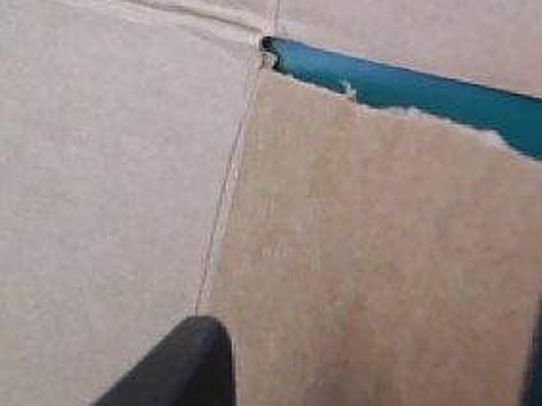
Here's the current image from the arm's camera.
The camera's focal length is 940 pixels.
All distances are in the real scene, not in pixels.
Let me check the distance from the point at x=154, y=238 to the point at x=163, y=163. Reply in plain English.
I get 0.6 inches.

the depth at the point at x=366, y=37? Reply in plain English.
It's roughly 6.9 inches from the lens.

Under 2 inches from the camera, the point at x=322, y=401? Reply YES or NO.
NO.

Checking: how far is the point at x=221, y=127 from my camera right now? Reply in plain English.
7.4 inches, roughly.

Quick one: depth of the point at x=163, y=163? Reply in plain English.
It's roughly 7.6 inches from the lens.

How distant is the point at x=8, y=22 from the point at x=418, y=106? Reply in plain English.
About 3.4 inches apart.

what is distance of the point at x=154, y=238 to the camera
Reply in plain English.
Close to 7.7 inches.

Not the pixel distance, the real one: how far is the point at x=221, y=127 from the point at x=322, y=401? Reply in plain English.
Around 2.4 inches, point to point.

